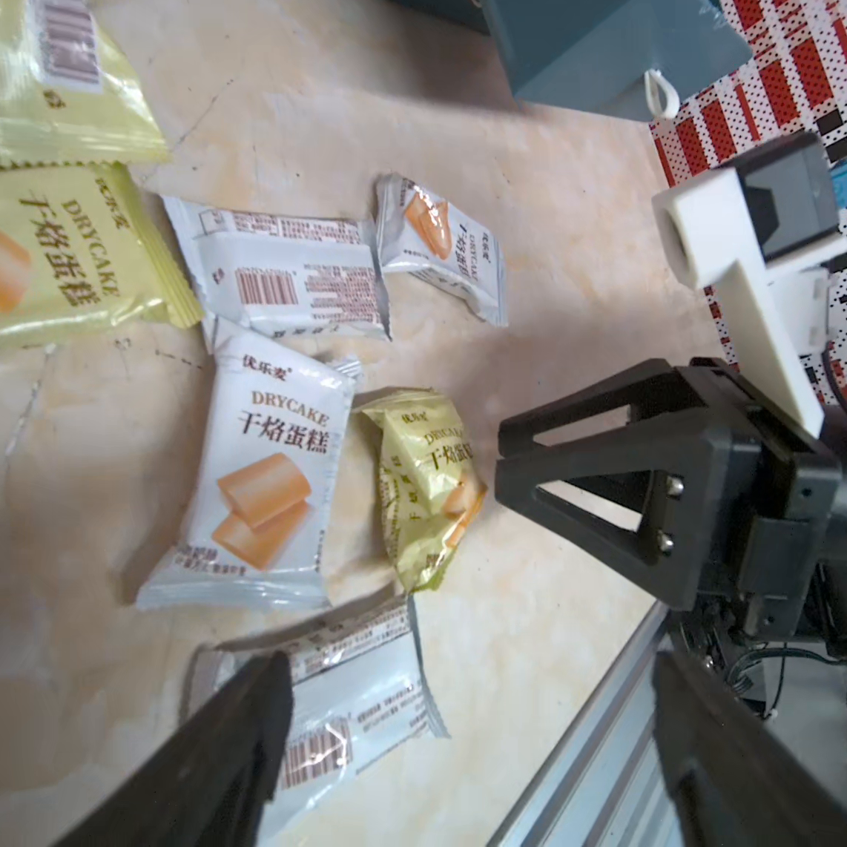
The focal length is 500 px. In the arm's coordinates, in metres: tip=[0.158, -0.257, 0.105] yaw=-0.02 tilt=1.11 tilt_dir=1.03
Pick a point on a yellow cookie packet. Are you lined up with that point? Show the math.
Yellow cookie packet: at (38, 97)
Going straight down, the gripper lands at: (252, 662)
Gap right in the image ~ -0.093 m
Gap up in the image ~ 0.131 m
Image right, in the arm's axes = (cos(yaw), sin(yaw)) = (cos(-0.02), sin(-0.02)) = (1.000, -0.020)
Image up, in the arm's axes = (-sin(yaw), cos(yaw)) = (0.020, 1.000)
Move = gap right * image right + gap up * image up = -0.093 * (1.000, -0.020) + 0.131 * (0.020, 1.000) = (-0.090, 0.133) m
New position = tip + move = (0.158, -0.257) + (-0.090, 0.133) = (0.068, -0.124) m
Length of the move = sqrt((-0.090)**2 + 0.133**2) = 0.161 m
Lined up (within 0.02 m)? 0.161 >= 0.02, so no
